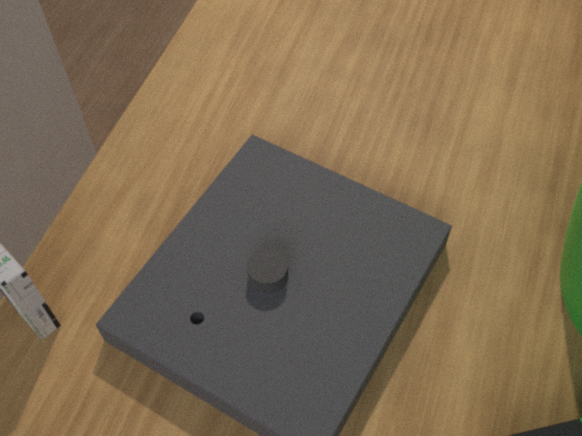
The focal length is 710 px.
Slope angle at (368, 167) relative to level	0 deg
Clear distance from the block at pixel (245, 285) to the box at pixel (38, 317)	3.0 centimeters
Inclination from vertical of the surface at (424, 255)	90 deg
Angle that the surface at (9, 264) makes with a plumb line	89 deg
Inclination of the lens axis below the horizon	56 deg
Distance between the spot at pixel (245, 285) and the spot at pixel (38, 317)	12.2 centimeters
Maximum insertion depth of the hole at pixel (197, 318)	0.9 centimeters
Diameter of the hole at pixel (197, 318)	0.8 centimeters
